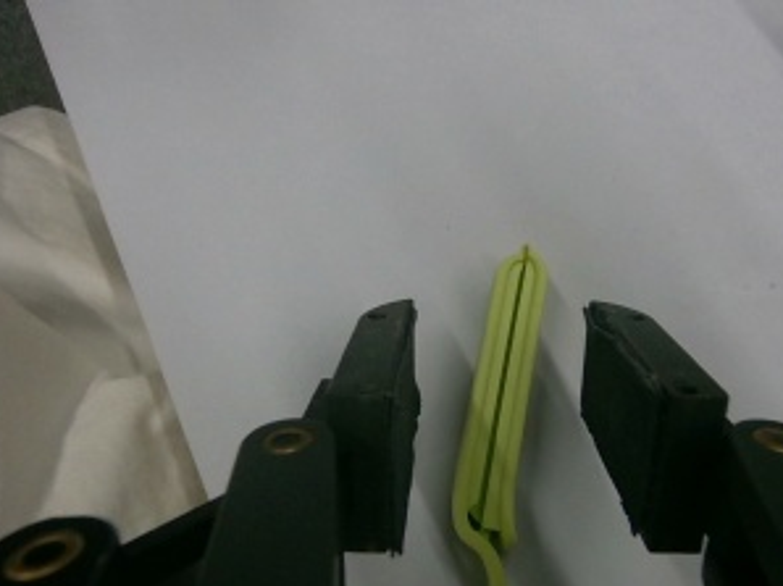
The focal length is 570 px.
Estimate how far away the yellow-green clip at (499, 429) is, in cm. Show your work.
Real span ≈ 1.0 cm
Endpoints: (465, 425), (522, 432)
Apparent span = √((522 − 465)² + (432 − 425)²) = 57 px
Depth = focal length × real span ÷ apparent span = 570 × 1.0 ÷ 57 = 10.0 cm
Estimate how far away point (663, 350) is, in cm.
7.9
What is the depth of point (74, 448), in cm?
13.7
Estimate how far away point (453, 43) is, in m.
0.143
